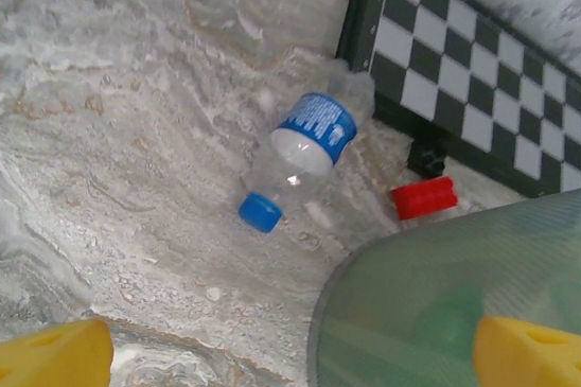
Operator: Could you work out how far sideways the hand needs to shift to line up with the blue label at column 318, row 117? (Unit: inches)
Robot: right: 0.9 in
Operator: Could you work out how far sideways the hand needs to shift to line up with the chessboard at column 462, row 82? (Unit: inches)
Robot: right: 7.1 in
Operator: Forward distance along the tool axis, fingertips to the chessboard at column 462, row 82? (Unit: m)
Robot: ~0.369 m
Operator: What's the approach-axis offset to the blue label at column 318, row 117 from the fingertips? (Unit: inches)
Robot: ~9.7 in
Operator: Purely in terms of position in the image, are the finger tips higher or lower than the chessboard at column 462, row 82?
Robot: lower
